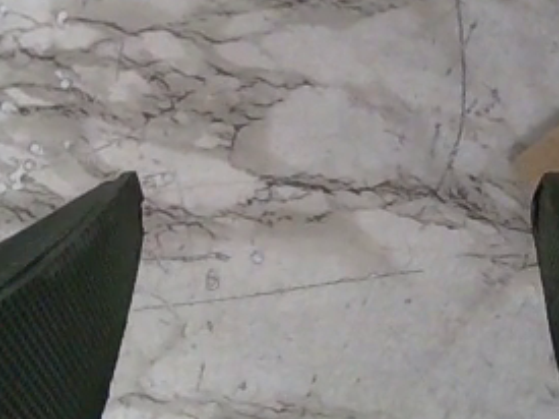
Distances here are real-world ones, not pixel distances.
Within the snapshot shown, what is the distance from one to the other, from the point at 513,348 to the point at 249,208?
0.136 m

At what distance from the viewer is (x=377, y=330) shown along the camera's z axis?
36.3cm

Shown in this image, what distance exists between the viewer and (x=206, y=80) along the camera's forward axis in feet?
1.237

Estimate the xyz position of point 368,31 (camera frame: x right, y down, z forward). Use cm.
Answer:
(4.5, -8.8, 38.9)

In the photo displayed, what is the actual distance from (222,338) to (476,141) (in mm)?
151

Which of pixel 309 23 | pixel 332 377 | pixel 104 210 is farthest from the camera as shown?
pixel 309 23

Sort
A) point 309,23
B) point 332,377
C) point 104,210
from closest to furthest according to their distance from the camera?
point 104,210, point 332,377, point 309,23

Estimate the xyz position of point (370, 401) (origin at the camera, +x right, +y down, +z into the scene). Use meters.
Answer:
(0.040, 0.082, 0.357)

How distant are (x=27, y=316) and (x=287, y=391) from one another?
264 mm

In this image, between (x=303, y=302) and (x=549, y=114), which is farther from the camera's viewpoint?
(x=549, y=114)

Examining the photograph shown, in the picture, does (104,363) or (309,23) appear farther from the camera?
(309,23)

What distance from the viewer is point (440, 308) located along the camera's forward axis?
1.203 ft

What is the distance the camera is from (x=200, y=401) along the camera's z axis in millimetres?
351

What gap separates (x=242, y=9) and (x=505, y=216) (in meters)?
0.162

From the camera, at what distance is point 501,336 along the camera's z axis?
0.367m

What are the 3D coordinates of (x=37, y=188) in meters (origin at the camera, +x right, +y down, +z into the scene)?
(-0.105, -0.010, 0.361)

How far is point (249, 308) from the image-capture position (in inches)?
14.15

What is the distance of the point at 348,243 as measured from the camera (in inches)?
14.51

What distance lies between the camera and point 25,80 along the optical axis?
0.369 metres

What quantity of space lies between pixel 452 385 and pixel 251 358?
0.090 m

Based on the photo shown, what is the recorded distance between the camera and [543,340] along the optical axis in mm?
368

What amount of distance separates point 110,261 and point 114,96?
0.249 m
